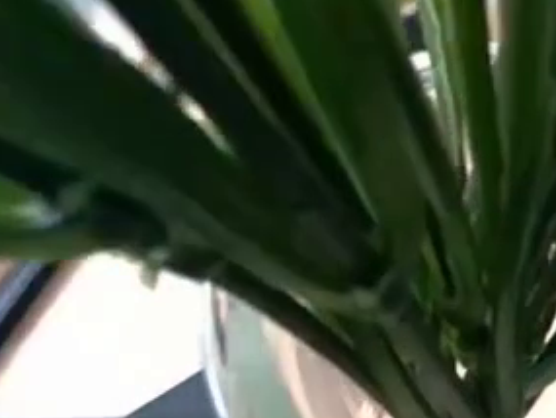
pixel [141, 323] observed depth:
0.497m
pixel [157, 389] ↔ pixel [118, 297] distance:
0.104m
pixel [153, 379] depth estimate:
0.457m
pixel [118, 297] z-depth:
0.530m
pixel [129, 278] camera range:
0.537m
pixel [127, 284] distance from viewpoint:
0.534m
